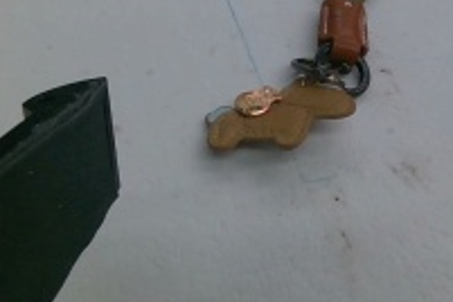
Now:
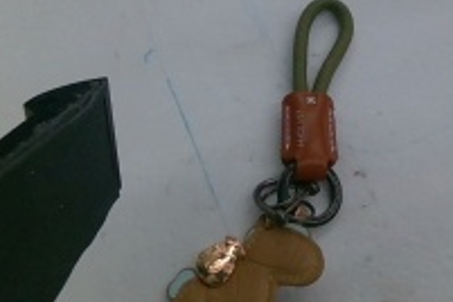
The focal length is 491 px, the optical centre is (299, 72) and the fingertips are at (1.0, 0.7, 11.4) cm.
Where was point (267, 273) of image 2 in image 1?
[302, 111]
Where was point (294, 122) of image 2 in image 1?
[331, 16]
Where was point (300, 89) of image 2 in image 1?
out of view
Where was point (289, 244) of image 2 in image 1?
[324, 94]
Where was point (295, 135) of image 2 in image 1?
[332, 24]
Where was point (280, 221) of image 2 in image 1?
[315, 81]
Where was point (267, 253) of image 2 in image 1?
[302, 99]
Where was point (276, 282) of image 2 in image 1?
[310, 116]
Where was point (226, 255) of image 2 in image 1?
[263, 98]
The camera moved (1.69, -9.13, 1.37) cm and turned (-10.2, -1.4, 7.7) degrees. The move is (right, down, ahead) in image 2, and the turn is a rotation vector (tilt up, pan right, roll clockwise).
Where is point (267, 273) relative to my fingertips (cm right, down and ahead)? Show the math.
Same point in image 1: (302, 111)
Lens distortion: small
With the camera's turn undone = (302, 111) rotated by (10.2, 1.4, -7.7) degrees = (313, 22)
Shift in y = 22 − 273 = -251 px
Pixels from centre = 22 − 72 = -50 px
Depth = (focal length × move down − pixels from centre × move ahead) ÷ shift = (491 × (-9.13) − (-50) × 1.37) ÷ (-251) = (-4482.83 − (-68.5)) ÷ (-251) = -4414.33 ÷ (-251) = 17.6 cm
Right of the camera = (x − centre x) × depth ÷ focal length = (267 − 299) × 17.6 ÷ 491 = -1.1 cm
Down from the camera = (y − centre y) × depth ÷ focal length = (273 − 72) × 17.6 ÷ 491 = 7.2 cm
From the fingertips = (right, down, depth) − fingertips = (-1.1, 7.2, 17.6) − (1.0, 0.7, 11.4) = (-2.1, 6.5, 6.2) cm
Would closing now pinch that exact spot? no
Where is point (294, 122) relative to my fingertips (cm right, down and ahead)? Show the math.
Same point in image 1: (331, 16)
Lens distortion: small
With the camera's turn undone = (331, 16) rotated by (10.2, 1.4, -7.7) degrees = (330, -80)
Shift in y = -80 − 122 = -202 px
Pixels from centre = -80 − 72 = -152 px
Depth = (focal length × move down − pixels from centre × move ahead) ÷ shift = (491 × (-9.13) − (-152) × 1.37) ÷ (-202) = (-4482.83 − (-208.24)) ÷ (-202) = -4274.59 ÷ (-202) = 21.2 cm
Right of the camera = (x − centre x) × depth ÷ focal length = (294 − 299) × 21.2 ÷ 491 = -0.2 cm
Down from the camera = (y − centre y) × depth ÷ focal length = (122 − 72) × 21.2 ÷ 491 = 2.2 cm
From the fingertips = (right, down, depth) − fingertips = (-0.2, 2.2, 21.2) − (1.0, 0.7, 11.4) = (-1.2, 1.5, 9.8) cm
Would closing now pinch that exact spot? no
